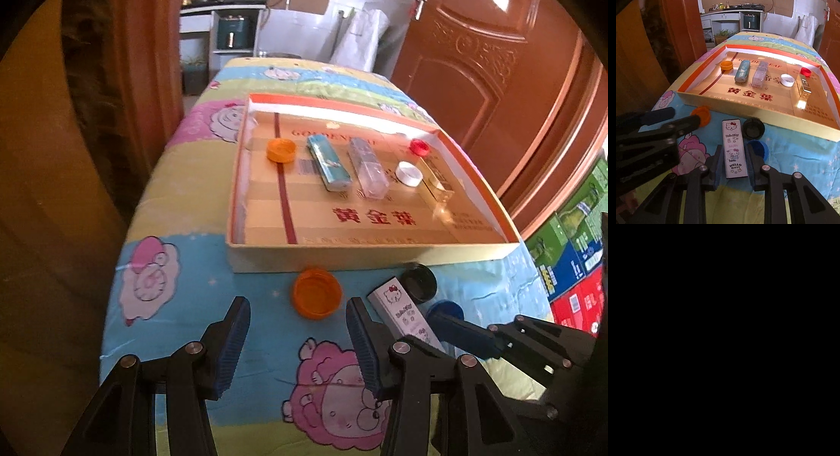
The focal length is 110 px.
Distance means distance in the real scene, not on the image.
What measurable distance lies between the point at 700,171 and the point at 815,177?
0.149 metres

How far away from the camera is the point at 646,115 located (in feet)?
0.367

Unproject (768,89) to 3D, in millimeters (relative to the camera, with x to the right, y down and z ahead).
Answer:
(74, -42, 180)

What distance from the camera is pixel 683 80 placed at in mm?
240

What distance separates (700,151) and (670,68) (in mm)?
248

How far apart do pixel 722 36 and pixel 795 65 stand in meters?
1.794

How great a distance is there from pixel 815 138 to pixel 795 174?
0.105 metres

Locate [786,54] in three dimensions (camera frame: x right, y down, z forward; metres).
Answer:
(0.159, -0.165, 0.232)

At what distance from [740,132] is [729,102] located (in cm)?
4.1

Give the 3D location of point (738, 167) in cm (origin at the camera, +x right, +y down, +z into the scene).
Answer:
(1.1, 6.2, 10.6)

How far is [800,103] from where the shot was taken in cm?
15.1

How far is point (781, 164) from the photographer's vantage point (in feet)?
0.357

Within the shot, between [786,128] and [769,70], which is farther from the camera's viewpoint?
[769,70]

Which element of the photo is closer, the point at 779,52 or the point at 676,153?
the point at 676,153

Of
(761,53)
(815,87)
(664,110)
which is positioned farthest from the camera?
(761,53)

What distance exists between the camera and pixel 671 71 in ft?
0.849

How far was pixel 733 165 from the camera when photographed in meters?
0.108

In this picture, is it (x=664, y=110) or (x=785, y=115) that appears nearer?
(x=785, y=115)

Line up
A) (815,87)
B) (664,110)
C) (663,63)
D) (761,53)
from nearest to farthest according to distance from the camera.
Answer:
(664,110)
(815,87)
(663,63)
(761,53)

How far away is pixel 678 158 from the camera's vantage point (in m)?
0.064

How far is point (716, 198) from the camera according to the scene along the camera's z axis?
0.311 feet

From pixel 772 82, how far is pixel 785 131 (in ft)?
0.352

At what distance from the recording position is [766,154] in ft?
0.335
